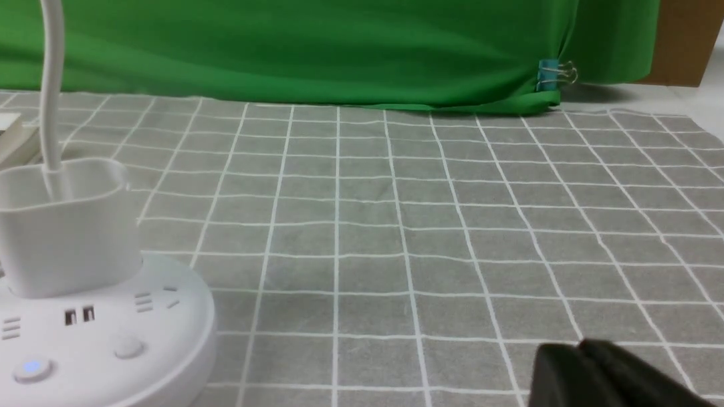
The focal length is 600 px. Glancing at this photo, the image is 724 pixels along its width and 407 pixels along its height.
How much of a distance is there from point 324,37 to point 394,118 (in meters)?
0.111

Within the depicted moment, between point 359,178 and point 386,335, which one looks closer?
point 386,335

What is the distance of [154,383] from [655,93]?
64.9 cm

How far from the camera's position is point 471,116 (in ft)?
2.084

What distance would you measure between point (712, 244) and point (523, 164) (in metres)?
0.162

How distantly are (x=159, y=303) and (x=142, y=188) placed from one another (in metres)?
0.183

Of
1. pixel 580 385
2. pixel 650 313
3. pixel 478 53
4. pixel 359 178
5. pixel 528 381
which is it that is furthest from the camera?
pixel 478 53

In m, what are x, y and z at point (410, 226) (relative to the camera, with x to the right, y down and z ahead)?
(0.036, 0.017, 0.450)

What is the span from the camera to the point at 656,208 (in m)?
0.487

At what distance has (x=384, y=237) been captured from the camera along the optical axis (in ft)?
1.429

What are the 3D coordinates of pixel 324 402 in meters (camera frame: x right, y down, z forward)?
(-0.019, 0.101, 0.305)

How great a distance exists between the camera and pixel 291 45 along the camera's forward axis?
25.08 inches

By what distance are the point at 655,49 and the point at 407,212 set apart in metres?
0.436

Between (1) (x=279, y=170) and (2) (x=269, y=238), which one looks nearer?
(2) (x=269, y=238)

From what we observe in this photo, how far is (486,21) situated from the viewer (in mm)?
616

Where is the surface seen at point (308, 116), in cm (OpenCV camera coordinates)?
(-5.4, -8.8, 61.8)

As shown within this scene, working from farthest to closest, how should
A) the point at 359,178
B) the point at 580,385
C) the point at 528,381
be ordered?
the point at 359,178, the point at 528,381, the point at 580,385

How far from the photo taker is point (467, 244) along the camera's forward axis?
1.422 ft

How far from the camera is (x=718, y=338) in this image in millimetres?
360

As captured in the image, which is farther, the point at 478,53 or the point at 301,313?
the point at 478,53

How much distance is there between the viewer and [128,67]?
647 mm

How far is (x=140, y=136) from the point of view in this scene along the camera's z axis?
56.0 cm

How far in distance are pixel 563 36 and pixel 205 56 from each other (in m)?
0.369
